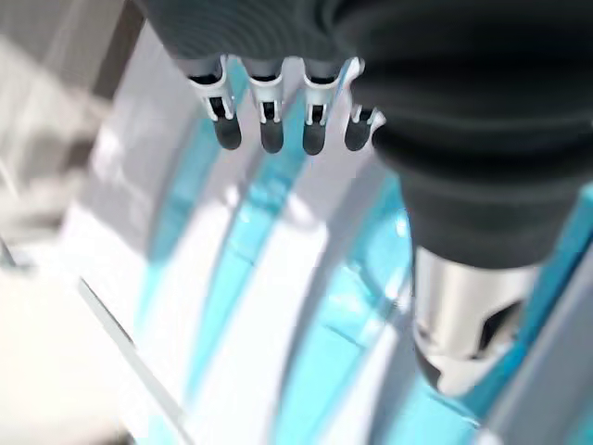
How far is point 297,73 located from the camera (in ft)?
0.792

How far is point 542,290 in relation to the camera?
146 millimetres

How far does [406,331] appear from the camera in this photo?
173 mm

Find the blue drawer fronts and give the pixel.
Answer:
(233, 279)

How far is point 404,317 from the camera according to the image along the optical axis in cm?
17.5

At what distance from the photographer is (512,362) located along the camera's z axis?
0.147 m

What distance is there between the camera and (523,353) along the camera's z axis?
14.6 cm

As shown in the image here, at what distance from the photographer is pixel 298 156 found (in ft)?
0.761
